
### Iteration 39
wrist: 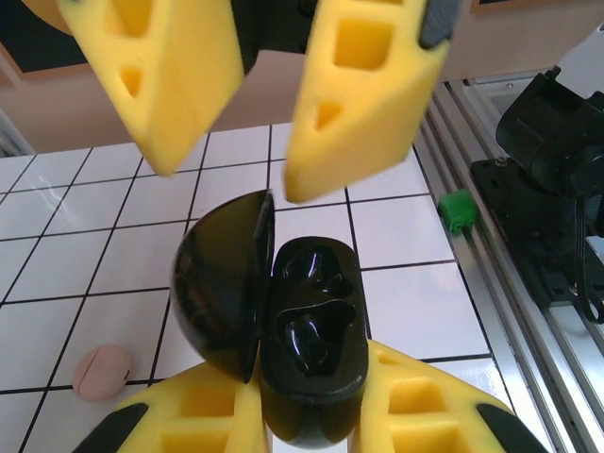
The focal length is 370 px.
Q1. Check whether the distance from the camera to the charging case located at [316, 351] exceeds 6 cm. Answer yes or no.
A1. Yes

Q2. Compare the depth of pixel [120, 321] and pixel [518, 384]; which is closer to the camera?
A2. Pixel [518, 384]


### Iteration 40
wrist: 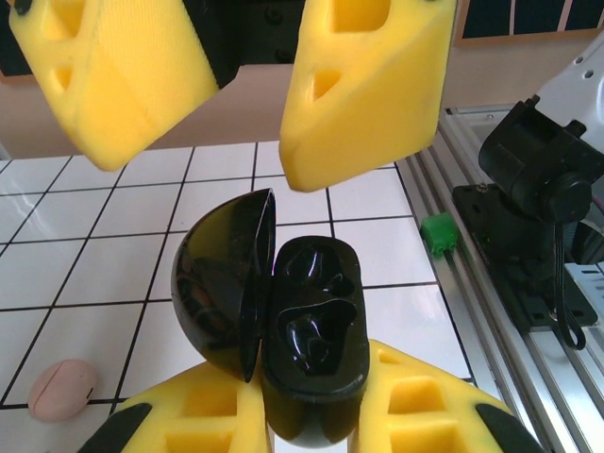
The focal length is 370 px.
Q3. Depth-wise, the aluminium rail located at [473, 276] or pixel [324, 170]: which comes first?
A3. Pixel [324, 170]

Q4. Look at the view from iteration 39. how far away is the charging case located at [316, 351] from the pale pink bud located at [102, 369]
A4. 32.6 cm

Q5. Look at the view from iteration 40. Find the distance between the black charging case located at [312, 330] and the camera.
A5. 7.5 cm

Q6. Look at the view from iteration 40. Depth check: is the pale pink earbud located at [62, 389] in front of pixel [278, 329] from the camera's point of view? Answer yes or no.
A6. No

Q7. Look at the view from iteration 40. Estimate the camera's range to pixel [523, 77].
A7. 59.8 cm

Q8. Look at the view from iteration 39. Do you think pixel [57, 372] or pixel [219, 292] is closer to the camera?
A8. Pixel [219, 292]

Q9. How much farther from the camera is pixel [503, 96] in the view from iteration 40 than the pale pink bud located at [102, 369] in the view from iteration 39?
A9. 29.1 cm

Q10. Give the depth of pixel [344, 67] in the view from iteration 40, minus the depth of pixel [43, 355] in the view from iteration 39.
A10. -30.2 cm

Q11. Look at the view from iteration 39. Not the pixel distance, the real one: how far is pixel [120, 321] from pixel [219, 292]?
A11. 37.2 cm

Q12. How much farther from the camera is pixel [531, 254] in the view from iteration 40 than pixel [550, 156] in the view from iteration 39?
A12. 7.6 cm

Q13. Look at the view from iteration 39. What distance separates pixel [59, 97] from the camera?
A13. 61.9 cm

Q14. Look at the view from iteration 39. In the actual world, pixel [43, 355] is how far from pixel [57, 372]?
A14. 2.9 cm

